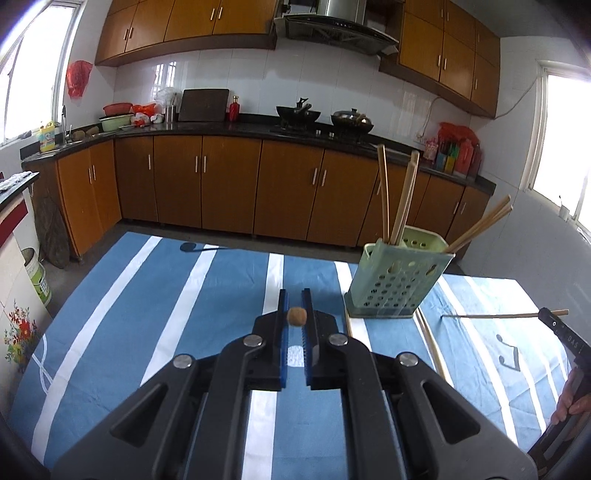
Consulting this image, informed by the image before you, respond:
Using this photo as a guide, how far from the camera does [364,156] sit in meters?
1.294

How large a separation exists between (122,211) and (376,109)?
7.434ft

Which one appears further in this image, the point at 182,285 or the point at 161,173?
the point at 161,173

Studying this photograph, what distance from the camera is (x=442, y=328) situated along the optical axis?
32.9 cm

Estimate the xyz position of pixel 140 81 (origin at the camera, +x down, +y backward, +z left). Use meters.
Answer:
(-1.496, -1.350, 1.441)

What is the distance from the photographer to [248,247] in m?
1.539

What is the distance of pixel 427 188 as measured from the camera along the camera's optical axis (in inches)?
54.79

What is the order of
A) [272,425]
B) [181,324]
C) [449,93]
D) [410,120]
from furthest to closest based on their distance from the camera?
1. [410,120]
2. [449,93]
3. [181,324]
4. [272,425]

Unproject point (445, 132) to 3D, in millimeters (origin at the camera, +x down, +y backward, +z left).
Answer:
(-989, -1555, -1373)

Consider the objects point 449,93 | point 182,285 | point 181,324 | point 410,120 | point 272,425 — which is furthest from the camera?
point 410,120

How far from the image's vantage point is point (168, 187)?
1.360 meters

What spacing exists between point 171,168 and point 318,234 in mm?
1117

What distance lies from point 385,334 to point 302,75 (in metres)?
1.873

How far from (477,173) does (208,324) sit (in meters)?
2.332

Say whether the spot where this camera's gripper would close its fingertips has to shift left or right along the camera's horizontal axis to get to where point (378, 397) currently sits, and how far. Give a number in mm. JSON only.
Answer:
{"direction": "right", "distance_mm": 22}

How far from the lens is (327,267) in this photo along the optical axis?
1.424ft

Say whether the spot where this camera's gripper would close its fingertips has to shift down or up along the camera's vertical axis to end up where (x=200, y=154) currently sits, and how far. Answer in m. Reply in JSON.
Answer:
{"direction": "up", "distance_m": 0.572}

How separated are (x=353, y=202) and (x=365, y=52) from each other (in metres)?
1.311

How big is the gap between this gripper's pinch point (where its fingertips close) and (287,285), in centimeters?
24.9

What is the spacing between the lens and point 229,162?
1.299 metres

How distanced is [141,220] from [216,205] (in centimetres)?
73.9

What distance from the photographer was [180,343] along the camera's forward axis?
243mm

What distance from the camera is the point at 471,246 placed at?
162.3 centimetres

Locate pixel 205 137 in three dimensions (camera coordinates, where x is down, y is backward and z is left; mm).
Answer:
(-632, -1204, 543)

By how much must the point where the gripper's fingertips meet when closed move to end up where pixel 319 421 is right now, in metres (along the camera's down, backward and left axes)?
(0.163, -0.059, -0.027)

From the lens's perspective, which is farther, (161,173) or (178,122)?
(178,122)

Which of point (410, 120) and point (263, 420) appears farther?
point (410, 120)
